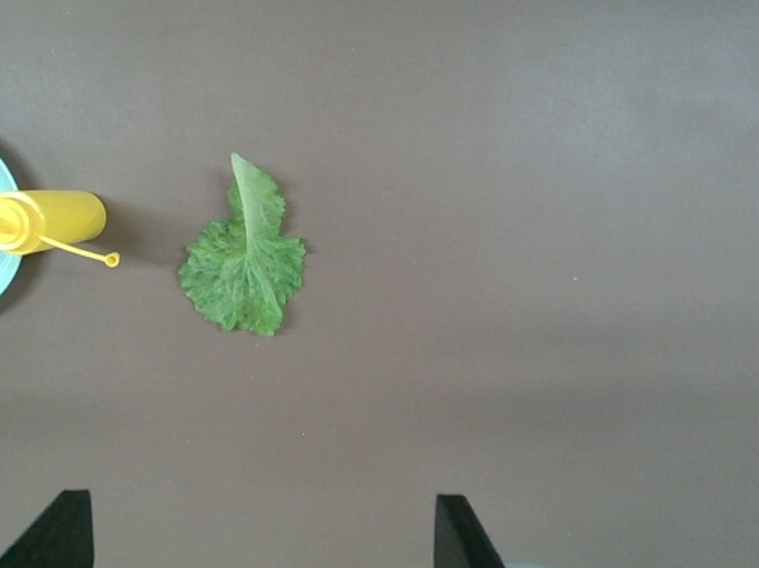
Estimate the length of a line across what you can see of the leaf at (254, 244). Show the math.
Physical size ≈ 14.1 cm
Edge pixels: (216, 323), (279, 194)
Apparent size = √((279 − 216)² + (323 − 194)²) = 144 px
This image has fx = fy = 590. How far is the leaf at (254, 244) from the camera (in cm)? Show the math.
Distance from the camera = focal length × physical size ÷ apparent size = 590 × 14.1 ÷ 144 = 57.8 cm
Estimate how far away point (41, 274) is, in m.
0.578
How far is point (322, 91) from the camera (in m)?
0.545
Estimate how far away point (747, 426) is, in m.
0.604
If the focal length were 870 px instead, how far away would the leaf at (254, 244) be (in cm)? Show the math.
Distance from the camera = focal length × physical size ÷ apparent size = 870 × 14.1 ÷ 144 = 85.2 cm
